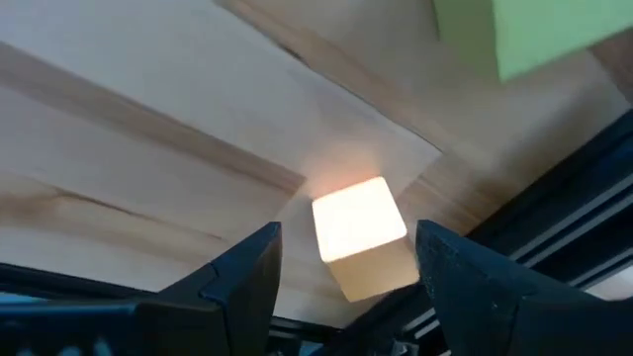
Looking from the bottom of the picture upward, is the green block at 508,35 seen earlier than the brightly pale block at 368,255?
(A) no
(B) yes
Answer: A
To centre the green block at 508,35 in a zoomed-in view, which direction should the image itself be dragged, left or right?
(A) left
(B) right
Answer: A
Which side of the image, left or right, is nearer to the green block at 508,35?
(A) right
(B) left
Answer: A
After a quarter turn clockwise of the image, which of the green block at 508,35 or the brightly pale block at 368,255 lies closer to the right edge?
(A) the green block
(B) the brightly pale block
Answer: A
